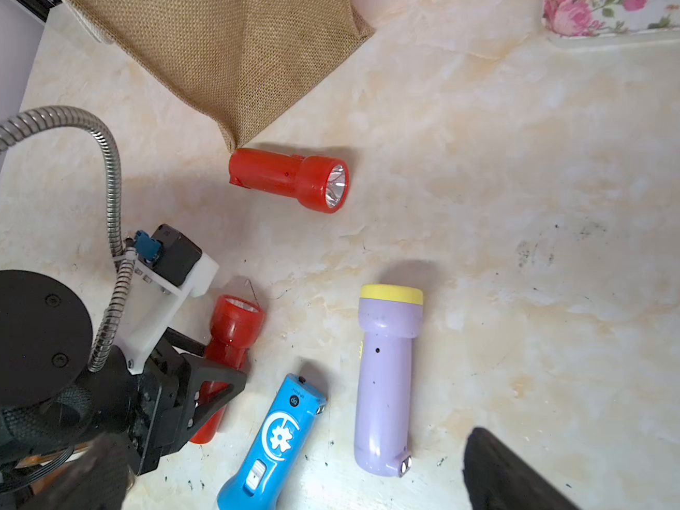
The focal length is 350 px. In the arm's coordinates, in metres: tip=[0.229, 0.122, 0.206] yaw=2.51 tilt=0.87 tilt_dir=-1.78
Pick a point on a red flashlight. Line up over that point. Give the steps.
Red flashlight: at (312, 179)
Spot straight below the gripper: (403, 407)
Error right in the picture ≈ -0.057 m
Error up in the picture ≈ 0.168 m
Picture right, in the arm's axes = (cos(yaw), sin(yaw)) = (cos(2.51), sin(2.51)) = (-0.807, 0.590)
Picture up, in the arm's axes = (-sin(yaw), cos(yaw)) = (-0.590, -0.807)
Move = error right × picture right + error up × picture up = -0.057 × (-0.807, 0.590) + 0.168 × (-0.590, -0.807) = (-0.053, -0.169) m
Goal = tip + move = (0.229, 0.122) + (-0.053, -0.169) = (0.176, -0.047) m
Length of the move = √((-0.053)² + (-0.169)²) = 0.177 m
Lined up before moving (within 0.02 m)? 0.177 ≥ 0.02, so no
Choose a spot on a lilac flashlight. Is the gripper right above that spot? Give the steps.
Lilac flashlight: at (388, 304)
Spot straight below the gripper: (403, 407)
Error right in the picture ≈ -0.003 m
Error up in the picture ≈ 0.065 m
Picture right, in the arm's axes = (cos(yaw), sin(yaw)) = (cos(2.51), sin(2.51)) = (-0.807, 0.590)
Picture up, in the arm's axes = (-sin(yaw), cos(yaw)) = (-0.590, -0.807)
Move = error right × picture right + error up × picture up = -0.003 × (-0.807, 0.590) + 0.065 × (-0.590, -0.807) = (-0.036, -0.054) m
Goal = tip + move = (0.229, 0.122) + (-0.036, -0.054) = (0.193, 0.068) m
Length of the move = √((-0.036)² + (-0.054)²) = 0.065 m
Lined up (within 0.02 m)? 0.065 ≥ 0.02, so no
